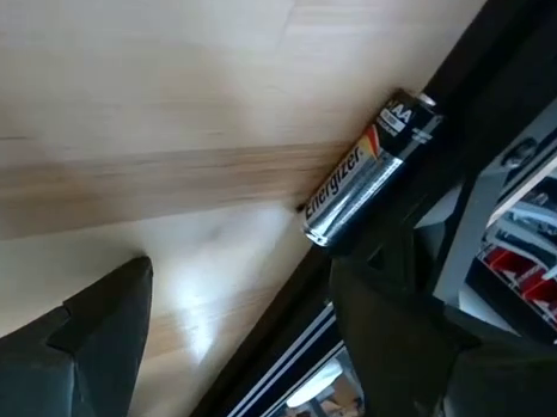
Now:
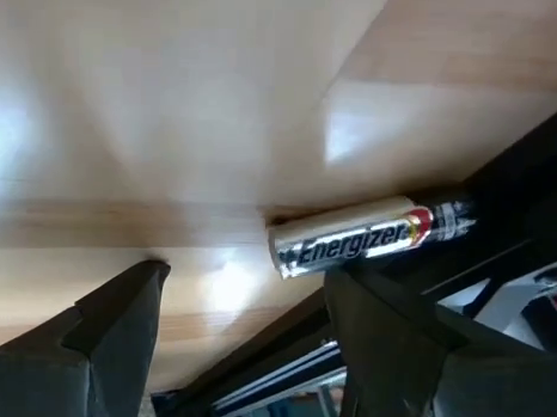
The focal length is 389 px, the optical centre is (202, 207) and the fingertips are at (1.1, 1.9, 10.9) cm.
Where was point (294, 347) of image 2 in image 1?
[292, 326]
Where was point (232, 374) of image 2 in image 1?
[232, 386]
